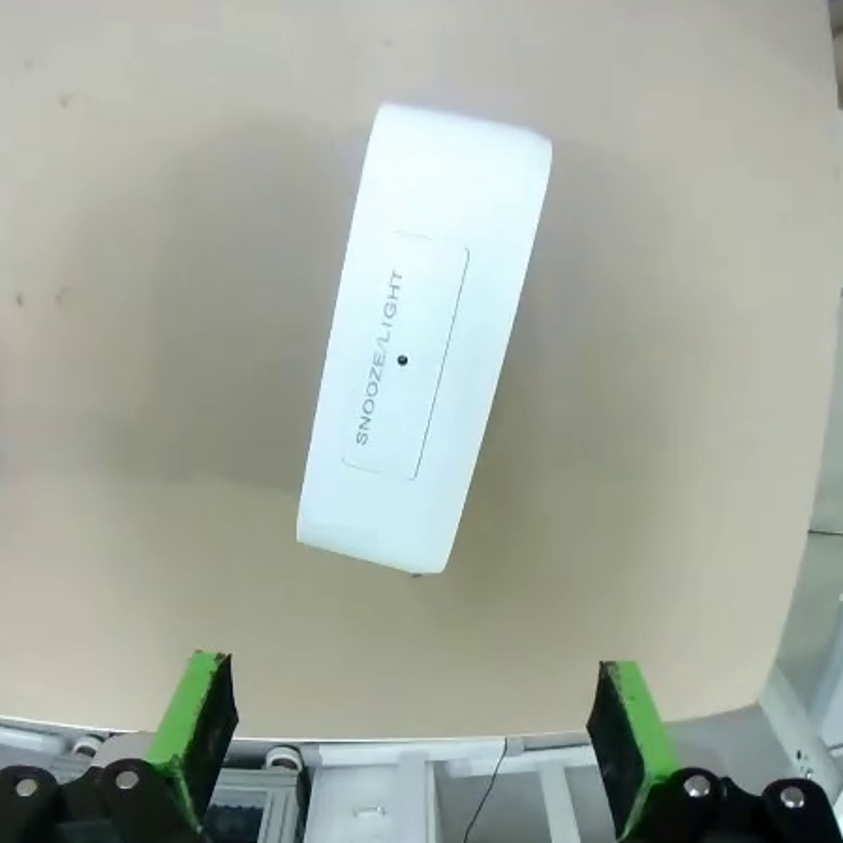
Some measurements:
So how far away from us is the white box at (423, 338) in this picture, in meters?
Looks like 0.176 m.
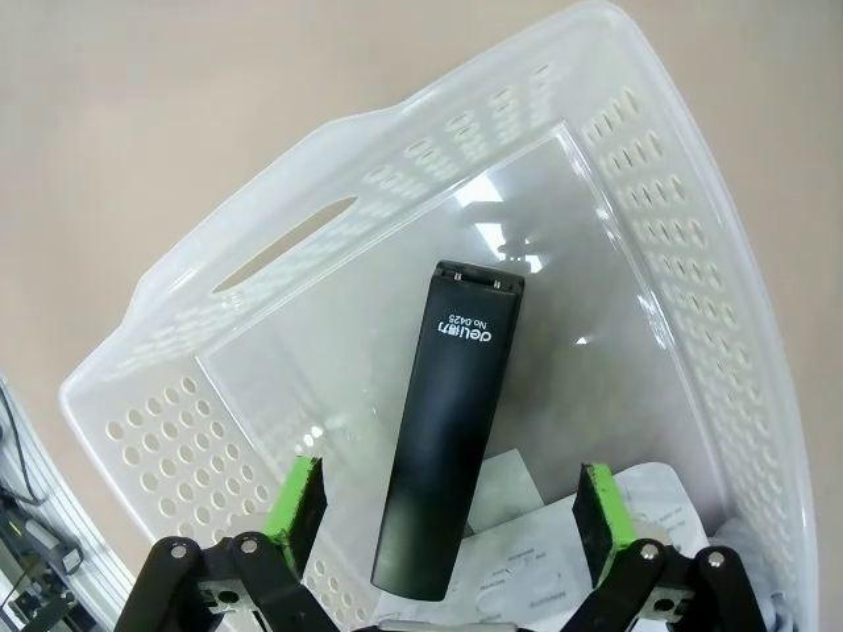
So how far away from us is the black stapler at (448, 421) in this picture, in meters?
Looks like 0.159 m.
